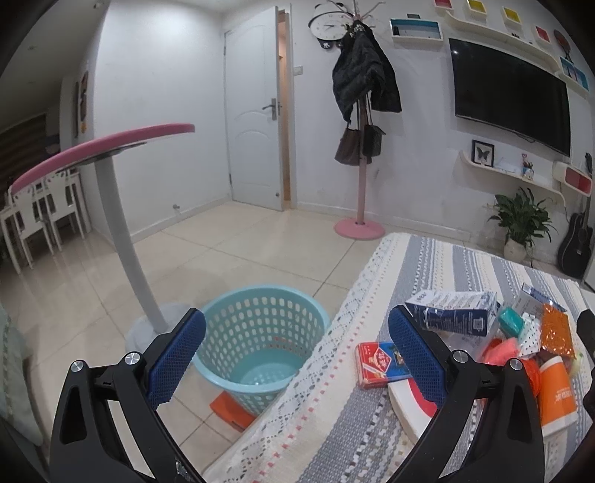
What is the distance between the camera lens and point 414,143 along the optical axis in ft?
4.516

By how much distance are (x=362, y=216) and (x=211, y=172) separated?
61.77 inches

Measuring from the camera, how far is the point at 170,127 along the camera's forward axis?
1.241 ft

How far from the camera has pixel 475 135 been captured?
1102 mm

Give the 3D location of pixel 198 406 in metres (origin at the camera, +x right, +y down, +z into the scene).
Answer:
(-0.302, 0.489, 0.522)

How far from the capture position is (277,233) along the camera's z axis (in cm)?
162.7

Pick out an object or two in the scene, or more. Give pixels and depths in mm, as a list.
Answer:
- teal perforated basket (260, 334): 558 mm
- white stand (112, 178): 461 mm

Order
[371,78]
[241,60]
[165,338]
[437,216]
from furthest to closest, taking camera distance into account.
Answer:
[241,60] → [437,216] → [371,78] → [165,338]

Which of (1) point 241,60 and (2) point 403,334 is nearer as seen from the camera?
(2) point 403,334

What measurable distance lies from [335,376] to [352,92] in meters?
1.325

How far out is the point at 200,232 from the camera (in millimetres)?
1699

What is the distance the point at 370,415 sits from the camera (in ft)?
0.617

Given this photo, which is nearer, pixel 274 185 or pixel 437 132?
pixel 437 132

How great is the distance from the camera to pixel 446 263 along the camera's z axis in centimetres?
45.0

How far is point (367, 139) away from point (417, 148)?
1.395 feet

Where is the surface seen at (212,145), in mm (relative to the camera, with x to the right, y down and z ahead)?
(-873, -1032, 2070)

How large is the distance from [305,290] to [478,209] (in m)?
1.412

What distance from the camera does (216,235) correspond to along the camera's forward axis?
1.643m
